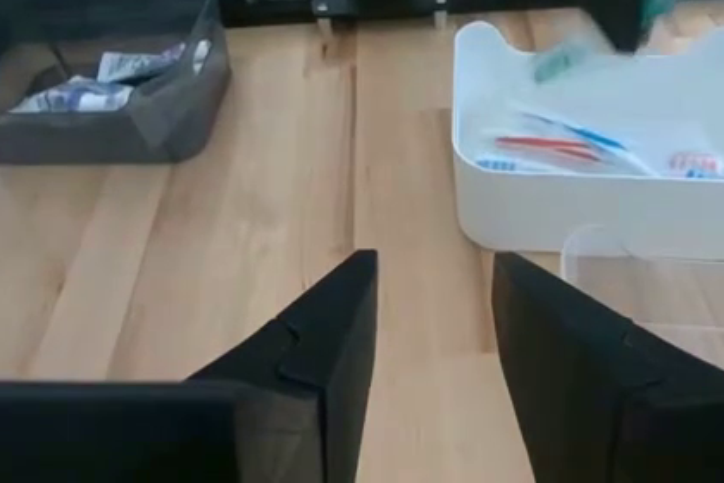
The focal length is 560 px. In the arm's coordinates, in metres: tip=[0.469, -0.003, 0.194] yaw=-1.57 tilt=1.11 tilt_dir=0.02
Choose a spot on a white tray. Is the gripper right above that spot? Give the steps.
White tray: pixel (640, 199)
Going straight down, the gripper lands: below the picture
Error right in the picture ~ 0.113 m
Error up in the picture ~ 0.133 m
Picture right, in the arm's axes = (cos(yaw), sin(yaw)) = (cos(-1.57), sin(-1.57)) = (0.001, -1.000)
Picture up, in the arm's axes = (-sin(yaw), cos(yaw)) = (1.000, 0.001)
Move = error right * picture right + error up * picture up = 0.113 * (0.001, -1.000) + 0.133 * (1.000, 0.001) = (0.133, -0.113) m
Goal = tip + move = (0.469, -0.003) + (0.133, -0.113) = (0.602, -0.116) m
Distance to move = sqrt(0.133**2 + (-0.113)**2) = 0.175 m
Lined up (within 0.02 m)? 0.175 >= 0.02, so no
